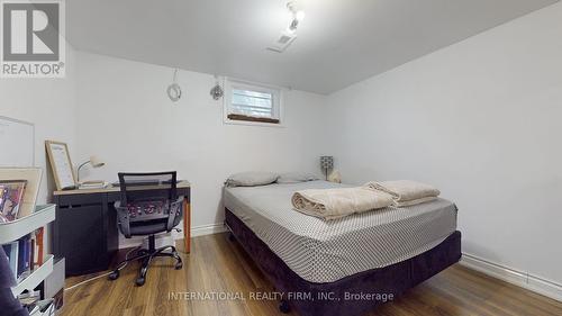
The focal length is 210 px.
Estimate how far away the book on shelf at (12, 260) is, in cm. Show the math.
Edges: (10, 243), (16, 276)
Real size: about 14.6 cm
Size in pixels = sqrt((16 - 10)^2 + (276 - 243)^2) = 34 px
Distance from the camera = focal length * real size / size in pixels = 210 * 14.6 / 34 = 90.2 cm
